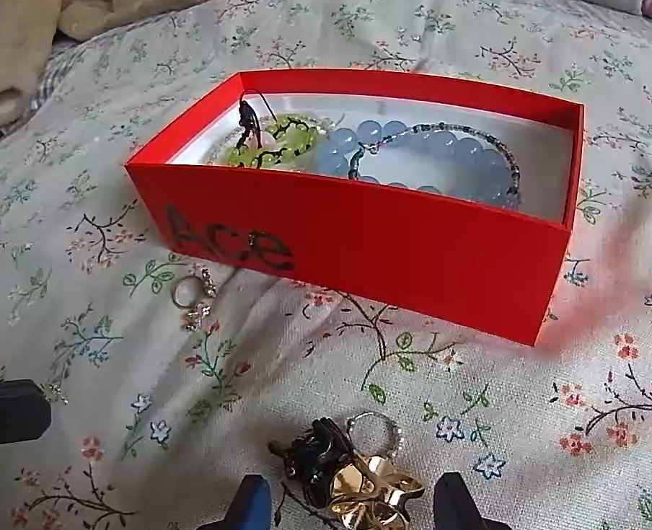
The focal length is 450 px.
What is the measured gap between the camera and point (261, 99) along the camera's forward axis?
0.231 metres

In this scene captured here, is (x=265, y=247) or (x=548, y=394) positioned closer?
(x=548, y=394)

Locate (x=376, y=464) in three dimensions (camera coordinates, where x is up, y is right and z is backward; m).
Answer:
(-0.056, 0.014, -0.116)

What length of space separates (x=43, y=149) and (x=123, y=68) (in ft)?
0.754

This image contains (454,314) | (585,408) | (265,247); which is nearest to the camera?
(585,408)

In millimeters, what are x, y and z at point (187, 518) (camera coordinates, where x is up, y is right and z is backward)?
(-76, -45, -117)

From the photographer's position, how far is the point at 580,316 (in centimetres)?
15.3

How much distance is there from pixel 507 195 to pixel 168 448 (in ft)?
0.489

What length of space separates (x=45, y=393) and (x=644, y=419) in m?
0.248

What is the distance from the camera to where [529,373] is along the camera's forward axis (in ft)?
0.448

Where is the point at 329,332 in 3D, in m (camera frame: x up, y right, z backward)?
(-0.024, 0.001, -0.160)

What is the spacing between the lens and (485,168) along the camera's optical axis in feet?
0.507

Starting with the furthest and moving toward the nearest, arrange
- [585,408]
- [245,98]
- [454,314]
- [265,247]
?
[245,98]
[265,247]
[454,314]
[585,408]

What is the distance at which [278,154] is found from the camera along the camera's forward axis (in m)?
0.193

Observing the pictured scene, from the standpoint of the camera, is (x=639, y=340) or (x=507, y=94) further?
(x=507, y=94)

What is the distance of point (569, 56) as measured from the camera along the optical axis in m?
0.330

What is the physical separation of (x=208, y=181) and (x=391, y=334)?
0.090m

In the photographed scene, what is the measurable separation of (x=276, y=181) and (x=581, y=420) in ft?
0.430

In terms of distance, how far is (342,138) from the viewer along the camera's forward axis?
0.183m

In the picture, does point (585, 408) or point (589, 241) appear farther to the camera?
point (589, 241)

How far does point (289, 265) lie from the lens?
18.3cm

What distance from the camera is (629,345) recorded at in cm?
13.8

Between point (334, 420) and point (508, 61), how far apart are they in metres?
0.355
